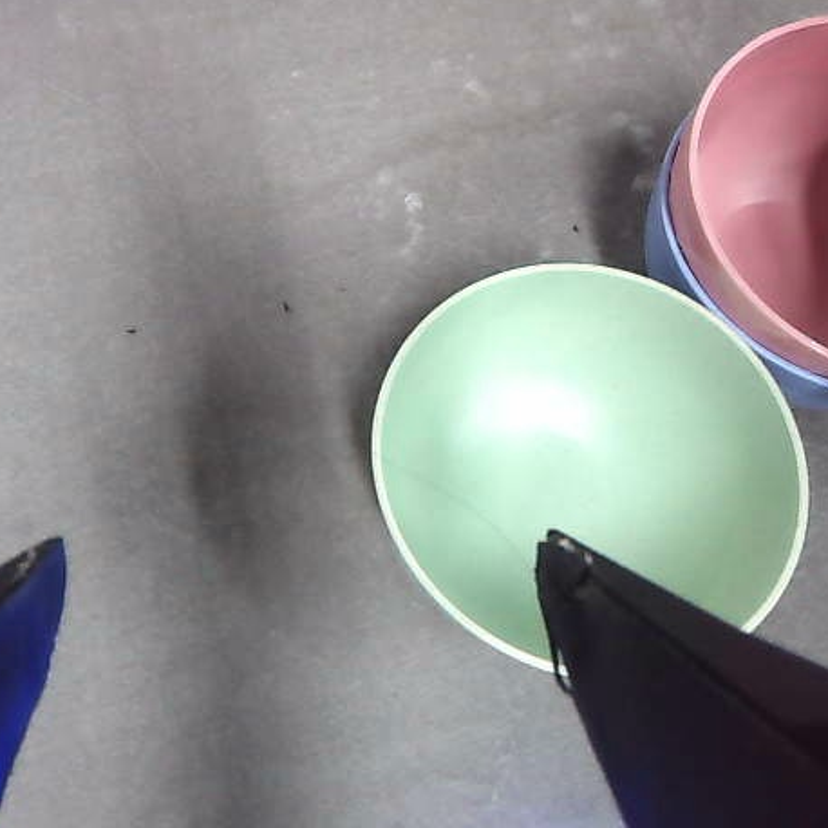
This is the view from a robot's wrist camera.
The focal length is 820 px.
Input: From fingertips to the blue bowl near (814, 393), what's the distance?
A) 0.115 meters
B) 0.402 meters
C) 0.175 meters
D) 0.265 meters
Output: D) 0.265 meters
Input: sideways offset the green bowl near (572, 398) vs gripper
A) right 0.116 meters
B) left 0.116 meters
Output: A) right 0.116 meters
Input: How far past the fingertips, in the pointing direction, is the green bowl near (572, 398)?
A) 0.216 meters
B) 0.467 meters
Output: A) 0.216 meters
